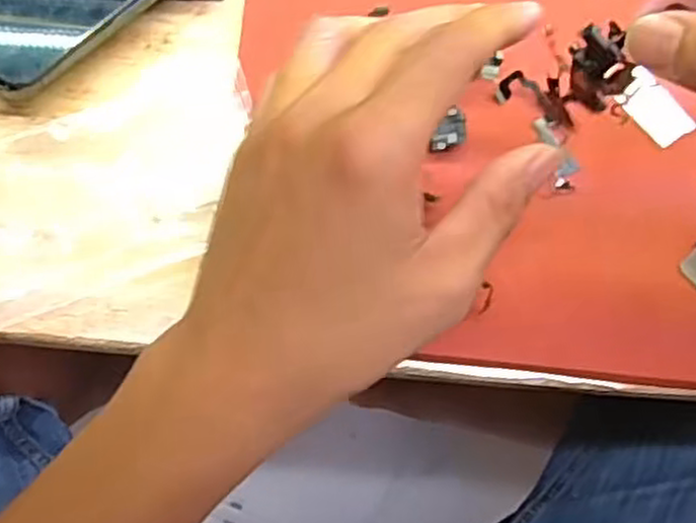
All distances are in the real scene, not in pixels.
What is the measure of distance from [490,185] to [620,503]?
0.33 metres

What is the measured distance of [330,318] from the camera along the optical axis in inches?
8.07

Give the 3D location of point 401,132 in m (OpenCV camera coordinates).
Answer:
(0.013, -0.035, 0.198)

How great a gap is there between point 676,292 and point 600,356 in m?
0.04

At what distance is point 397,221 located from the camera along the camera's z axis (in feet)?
0.66

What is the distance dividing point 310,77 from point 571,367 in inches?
6.86

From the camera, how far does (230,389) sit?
0.674 ft

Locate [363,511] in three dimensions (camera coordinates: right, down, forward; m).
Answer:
(0.014, 0.330, 0.980)

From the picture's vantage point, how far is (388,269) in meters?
0.20

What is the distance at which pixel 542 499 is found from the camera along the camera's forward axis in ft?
1.67

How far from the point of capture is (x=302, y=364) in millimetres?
207

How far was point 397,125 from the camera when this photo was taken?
0.647 feet

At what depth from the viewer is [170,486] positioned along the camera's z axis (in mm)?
208

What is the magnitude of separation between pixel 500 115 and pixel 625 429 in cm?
32.2

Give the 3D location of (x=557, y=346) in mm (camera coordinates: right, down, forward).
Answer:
(86, 35, 319)

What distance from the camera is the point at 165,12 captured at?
0.33 metres
